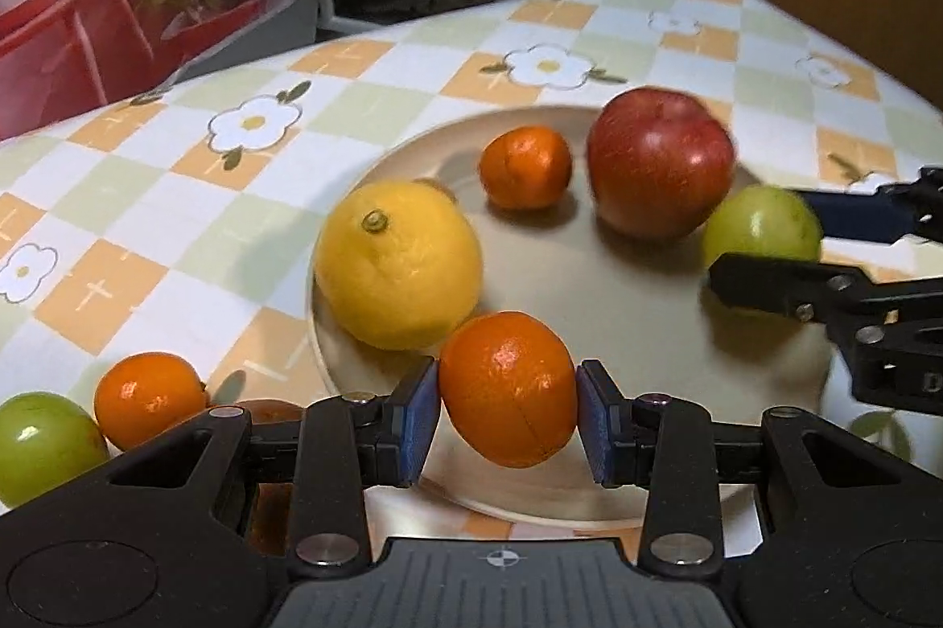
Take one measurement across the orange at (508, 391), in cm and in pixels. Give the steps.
True size ~ 4.0 cm
Opposite edges: (502, 311), (514, 468)
Size in the image = sqrt((514 - 502)**2 + (468 - 311)**2) = 157 px
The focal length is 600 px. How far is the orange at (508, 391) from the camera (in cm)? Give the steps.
Depth = focal length * true size / size in the image = 600 * 4.0 / 157 = 15.3 cm
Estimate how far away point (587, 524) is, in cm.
15.0
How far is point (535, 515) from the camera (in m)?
0.151
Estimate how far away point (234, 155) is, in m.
0.298
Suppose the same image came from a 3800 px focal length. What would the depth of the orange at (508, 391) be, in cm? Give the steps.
Depth = focal length * true size / size in the image = 3800 * 4.0 / 157 = 96.8 cm
